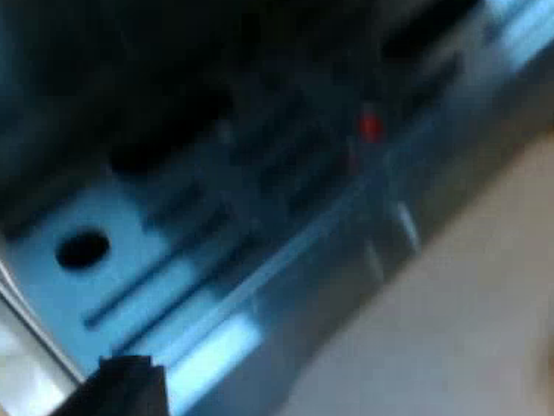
Input: How far back from the lens is the spot at pixel x=62, y=219 in inches? Roughly is fine. Leave out the unit.
Output: 13
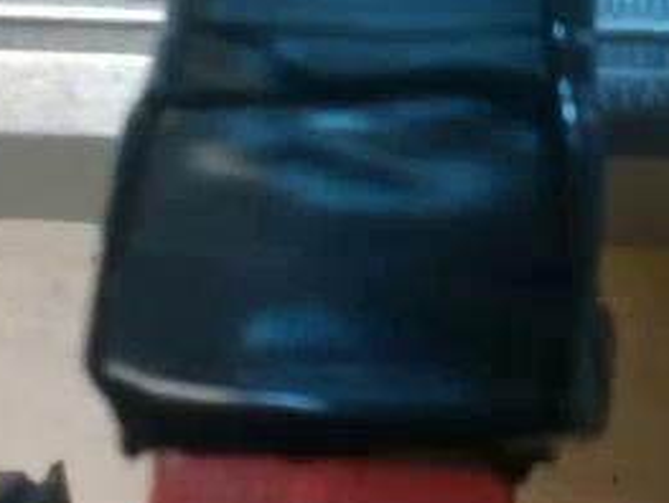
Input: How far back from the lens is the spot at pixel x=393, y=295 in inches? Roughly is fine. Leave out the unit.
Output: 3
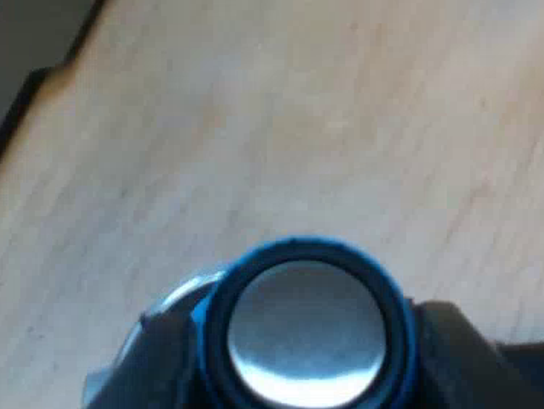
Input: How far back from the lens is the spot at pixel x=509, y=231 in inches? Roughly is fine. Leave out the unit.
Output: 10
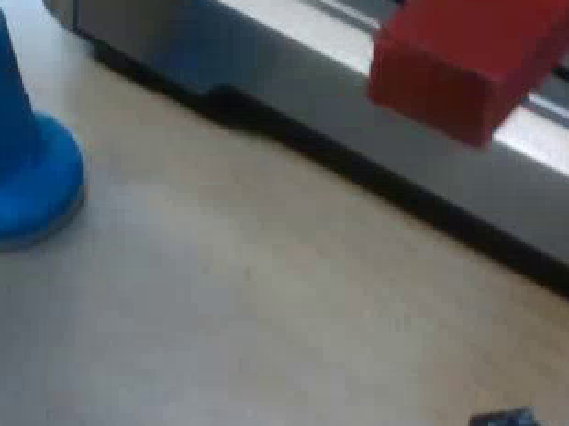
Input: How far back from the lens is the spot at pixel x=270, y=406 in inches? Roughly is fine. Leave out the unit.
Output: 12
